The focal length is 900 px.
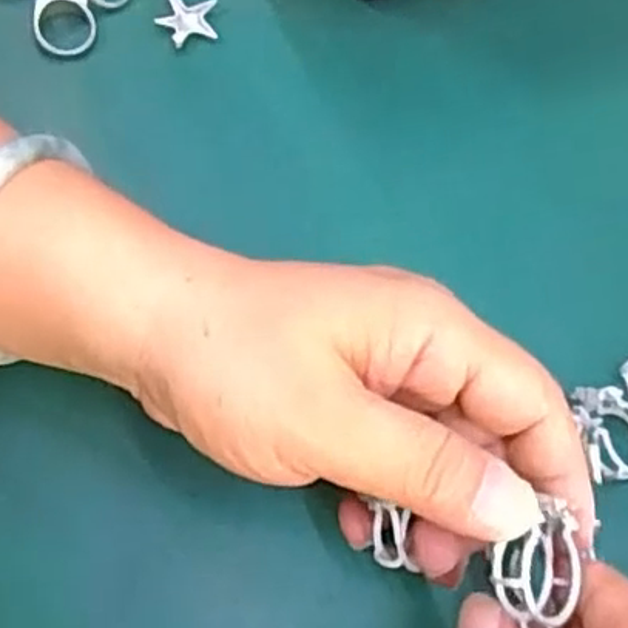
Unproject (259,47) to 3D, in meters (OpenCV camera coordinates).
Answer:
(-0.021, -0.105, 0.347)

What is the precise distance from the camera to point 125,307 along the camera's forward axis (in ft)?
0.740

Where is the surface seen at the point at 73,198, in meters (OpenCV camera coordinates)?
(-0.066, -0.032, 0.243)

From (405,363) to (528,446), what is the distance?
39 millimetres

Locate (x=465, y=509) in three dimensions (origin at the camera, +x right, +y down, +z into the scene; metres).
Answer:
(0.035, 0.045, 0.214)

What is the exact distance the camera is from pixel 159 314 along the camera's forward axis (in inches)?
8.77

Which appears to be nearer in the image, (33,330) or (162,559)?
(33,330)

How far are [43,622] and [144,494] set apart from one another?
4.5 cm

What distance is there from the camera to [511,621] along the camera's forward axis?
0.743 ft

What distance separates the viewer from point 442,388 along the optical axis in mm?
228

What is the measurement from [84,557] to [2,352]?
66 mm

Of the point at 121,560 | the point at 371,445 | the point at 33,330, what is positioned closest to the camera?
the point at 371,445

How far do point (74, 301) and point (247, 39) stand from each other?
0.163 m

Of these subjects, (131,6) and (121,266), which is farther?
(131,6)

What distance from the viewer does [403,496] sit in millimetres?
215

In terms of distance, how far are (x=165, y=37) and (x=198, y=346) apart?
16.9 centimetres

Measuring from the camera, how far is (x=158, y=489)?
0.912ft

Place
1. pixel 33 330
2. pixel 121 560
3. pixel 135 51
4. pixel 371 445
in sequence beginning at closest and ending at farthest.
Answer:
pixel 371 445
pixel 33 330
pixel 121 560
pixel 135 51

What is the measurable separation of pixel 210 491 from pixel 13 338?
0.251ft

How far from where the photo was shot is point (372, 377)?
223mm

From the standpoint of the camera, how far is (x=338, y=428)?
0.685ft

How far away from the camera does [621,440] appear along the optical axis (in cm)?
30.8

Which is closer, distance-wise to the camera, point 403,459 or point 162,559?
point 403,459
